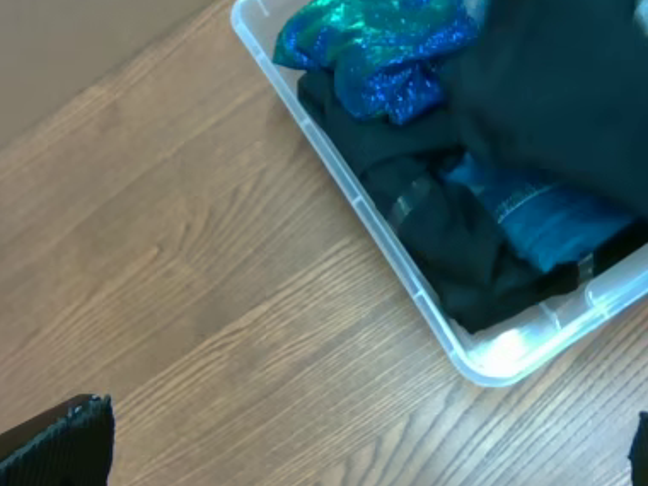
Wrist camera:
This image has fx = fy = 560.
Are the camera and the surface at [585, 179] less than 60 cm apart?
Answer: yes
Length of the straight line joining the surface at [219, 306] and the surface at [440, 444]? Reply in plain English.
Answer: The distance is about 23.8 cm.
Between the surface at [411, 133] and the surface at [219, 306], how much farther out is the latter? Reply in plain English.
Answer: Something like 14.2 cm.
Please compute the straight-line distance between the surface at [45, 212] and the surface at [411, 133]. Reply in plain English.
Answer: Estimated: 45.0 cm.
Could you estimate how far the surface at [9, 96] is from the camera? Reply in plain English.
Answer: Roughly 65.8 cm.
Which would the camera see as farther away: the surface at [462, 428] or the surface at [45, 212]? Reply in plain English.
Answer: It's the surface at [45, 212].
Camera-to-surface at [440, 444] range? Reply in plain English.
Answer: Around 43.4 cm.
